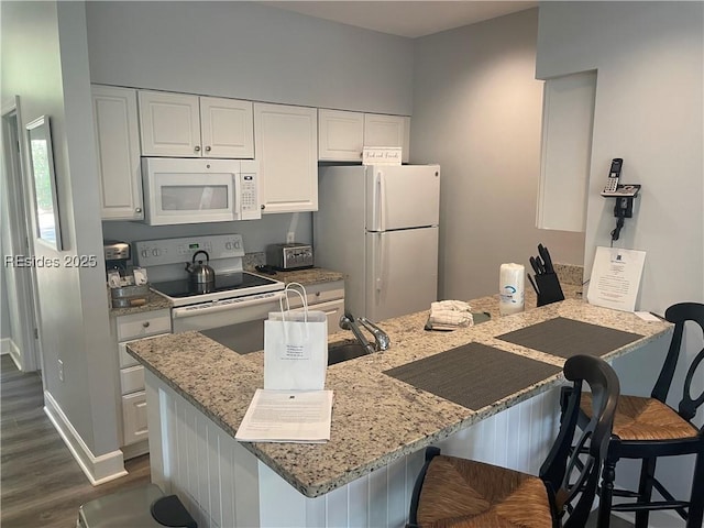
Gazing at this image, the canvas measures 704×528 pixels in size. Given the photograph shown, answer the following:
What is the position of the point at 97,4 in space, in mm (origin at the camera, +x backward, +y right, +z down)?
(-2826, -1371, -1394)

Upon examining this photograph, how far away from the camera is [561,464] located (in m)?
1.46

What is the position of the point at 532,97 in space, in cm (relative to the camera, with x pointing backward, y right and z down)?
(-346, 119, -110)

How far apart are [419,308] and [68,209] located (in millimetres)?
2454

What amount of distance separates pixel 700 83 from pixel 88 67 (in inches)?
105

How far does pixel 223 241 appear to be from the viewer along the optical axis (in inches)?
146

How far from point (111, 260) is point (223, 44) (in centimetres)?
149

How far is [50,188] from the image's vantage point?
8.95ft

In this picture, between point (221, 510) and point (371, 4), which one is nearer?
point (221, 510)

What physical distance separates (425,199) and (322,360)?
8.66 feet

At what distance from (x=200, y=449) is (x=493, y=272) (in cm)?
280

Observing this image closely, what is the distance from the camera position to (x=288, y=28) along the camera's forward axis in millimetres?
3547

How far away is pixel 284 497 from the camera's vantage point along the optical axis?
1269 millimetres

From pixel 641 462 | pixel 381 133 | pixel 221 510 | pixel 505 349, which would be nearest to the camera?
pixel 221 510

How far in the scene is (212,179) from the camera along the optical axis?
326 centimetres

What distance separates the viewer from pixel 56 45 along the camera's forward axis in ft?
8.01

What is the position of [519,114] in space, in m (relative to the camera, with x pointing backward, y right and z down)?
(-3.55, 1.14, -1.01)

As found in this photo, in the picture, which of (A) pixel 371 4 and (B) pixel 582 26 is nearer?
(B) pixel 582 26

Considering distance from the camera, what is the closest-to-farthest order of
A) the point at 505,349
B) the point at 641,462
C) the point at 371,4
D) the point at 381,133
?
the point at 505,349 < the point at 641,462 < the point at 371,4 < the point at 381,133

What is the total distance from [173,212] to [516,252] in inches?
90.8

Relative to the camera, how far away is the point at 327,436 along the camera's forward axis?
119 centimetres

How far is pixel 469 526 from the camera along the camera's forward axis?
51.6 inches

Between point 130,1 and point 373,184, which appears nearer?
point 130,1
